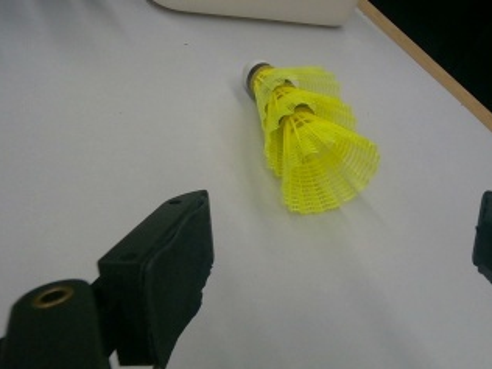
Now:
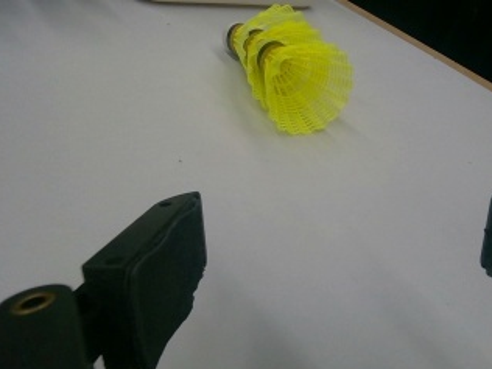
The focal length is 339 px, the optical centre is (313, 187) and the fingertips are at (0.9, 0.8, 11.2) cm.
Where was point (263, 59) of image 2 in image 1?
[286, 122]
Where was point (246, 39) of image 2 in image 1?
[272, 89]
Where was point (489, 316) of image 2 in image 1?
out of view
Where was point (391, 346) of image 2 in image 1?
out of view
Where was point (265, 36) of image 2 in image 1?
[294, 96]
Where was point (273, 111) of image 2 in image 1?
[286, 184]
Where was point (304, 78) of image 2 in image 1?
[325, 148]
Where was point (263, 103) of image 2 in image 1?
[277, 172]
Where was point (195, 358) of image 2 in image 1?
out of view
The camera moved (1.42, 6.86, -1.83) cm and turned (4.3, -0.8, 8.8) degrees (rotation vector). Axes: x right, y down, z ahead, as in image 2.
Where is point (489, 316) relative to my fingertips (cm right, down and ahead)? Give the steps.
In image 1: out of view, so can't triangulate
Depth by eye ~ 16.9 cm
Right of the camera = (x - centre x) * depth / focal length = (489 - 313) * 16.9 / 339 = 8.8 cm
Down from the camera = (y - centre y) * depth / focal length = (316 - 187) * 16.9 / 339 = 6.4 cm
Offset = (right, down, depth) - fingertips = (8.8, 6.4, 16.9) - (0.9, 0.8, 11.2) = (7.9, 5.6, 5.7) cm
Would the fingertips close on that exact spot? no
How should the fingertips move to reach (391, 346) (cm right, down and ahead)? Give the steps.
In image 1: out of view, so can't triangulate
Depth by eye ~ 14.5 cm
Right of the camera = (x - centre x) * depth / focal length = (391 - 313) * 14.5 / 339 = 3.3 cm
Down from the camera = (y - centre y) * depth / focal length = (346 - 187) * 14.5 / 339 = 6.8 cm
Offset = (right, down, depth) - fingertips = (3.3, 6.8, 14.5) - (0.9, 0.8, 11.2) = (2.4, 6.0, 3.3) cm
Would the fingertips close on that exact spot? no
